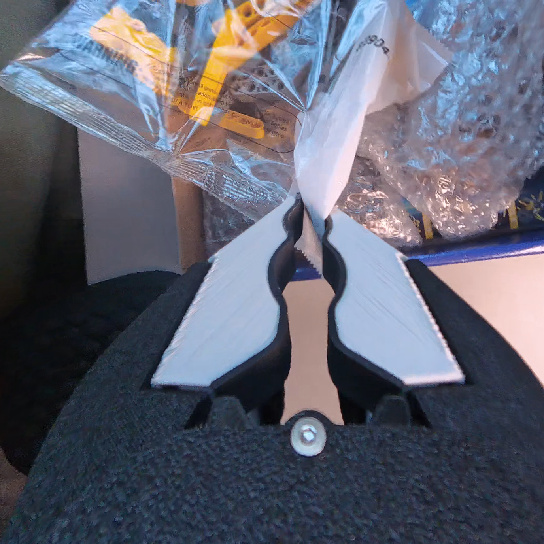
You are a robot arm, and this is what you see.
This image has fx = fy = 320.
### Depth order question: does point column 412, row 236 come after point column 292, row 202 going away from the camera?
yes

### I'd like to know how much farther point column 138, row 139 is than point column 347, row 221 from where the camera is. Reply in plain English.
The difference in camera distance, point column 138, row 139 minus point column 347, row 221, is 3.5 cm.

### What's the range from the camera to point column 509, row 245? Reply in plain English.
As far as I can tell, point column 509, row 245 is 13.9 cm from the camera.

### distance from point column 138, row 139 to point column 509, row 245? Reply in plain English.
The estimated distance from point column 509, row 245 to point column 138, row 139 is 18.1 cm.

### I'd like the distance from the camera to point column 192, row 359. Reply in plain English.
The estimated depth of point column 192, row 359 from the camera is 7.4 cm.

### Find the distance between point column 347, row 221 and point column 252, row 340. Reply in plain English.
Measured point to point, point column 347, row 221 and point column 252, row 340 are 5.9 cm apart.

